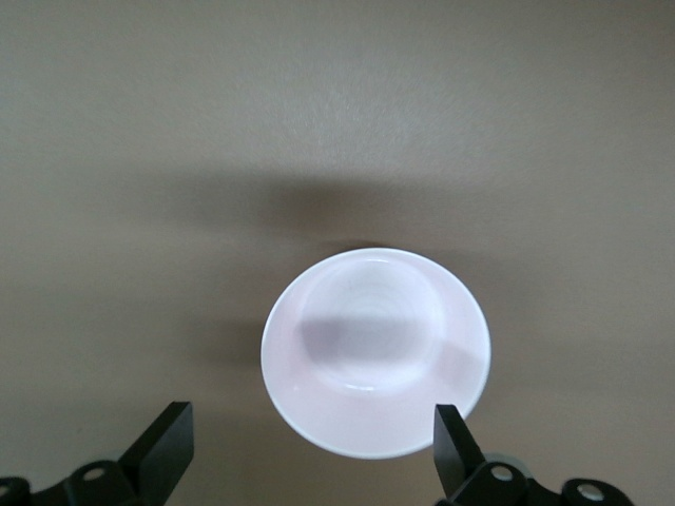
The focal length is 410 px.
The segment joining the surface at 531,137 and the surface at 174,138 has a length of 21.3 centimetres.
The camera depth at the surface at 193,109 is 23.8 centimetres.
Between the surface at 479,436 and the surface at 489,151, the greater distance from the camera belongs to the surface at 479,436.
The estimated distance from the surface at 243,336 to the surface at 509,413 is 19.2 centimetres.
The actual distance between the surface at 193,109 and the surface at 489,151 is close to 17.8 centimetres.
How much farther the surface at 509,413 is than the surface at 174,138 from the camera: 4.2 centimetres.
The surface at 243,336 sits 27.0 centimetres from the camera.
The camera sees the surface at 531,137 at a depth of 24.3 centimetres.
